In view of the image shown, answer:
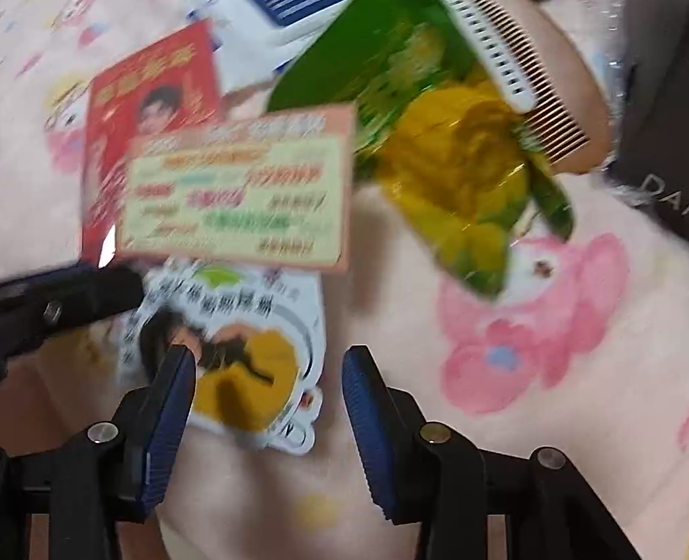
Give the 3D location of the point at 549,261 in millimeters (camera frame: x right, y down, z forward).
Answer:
(77, -6, 138)

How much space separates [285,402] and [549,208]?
0.118m

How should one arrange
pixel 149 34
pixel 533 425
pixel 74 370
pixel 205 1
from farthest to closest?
pixel 149 34, pixel 205 1, pixel 74 370, pixel 533 425

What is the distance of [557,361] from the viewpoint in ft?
0.416

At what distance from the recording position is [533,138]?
0.517 feet

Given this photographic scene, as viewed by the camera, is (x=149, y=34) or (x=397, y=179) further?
(x=149, y=34)

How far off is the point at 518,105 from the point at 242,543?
0.210m

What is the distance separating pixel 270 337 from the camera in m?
0.128

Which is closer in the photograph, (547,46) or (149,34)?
(547,46)

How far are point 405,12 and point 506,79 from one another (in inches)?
2.10

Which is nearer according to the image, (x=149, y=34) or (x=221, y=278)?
(x=221, y=278)

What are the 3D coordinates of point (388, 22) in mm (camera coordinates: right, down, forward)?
(23, -106, 147)

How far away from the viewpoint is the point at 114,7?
25.1cm

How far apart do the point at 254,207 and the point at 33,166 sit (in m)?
0.183

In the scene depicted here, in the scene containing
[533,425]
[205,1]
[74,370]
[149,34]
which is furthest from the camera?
[149,34]

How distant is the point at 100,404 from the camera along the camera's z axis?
0.144 meters

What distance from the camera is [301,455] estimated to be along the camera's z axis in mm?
136

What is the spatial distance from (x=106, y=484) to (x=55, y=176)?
0.207 m

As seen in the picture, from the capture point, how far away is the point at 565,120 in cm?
15.1

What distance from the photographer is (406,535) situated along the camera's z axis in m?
0.124

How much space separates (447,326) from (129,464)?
0.108 meters

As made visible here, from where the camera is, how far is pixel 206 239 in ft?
0.440

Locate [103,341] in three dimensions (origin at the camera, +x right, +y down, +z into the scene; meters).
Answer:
(-0.101, 0.028, 0.151)
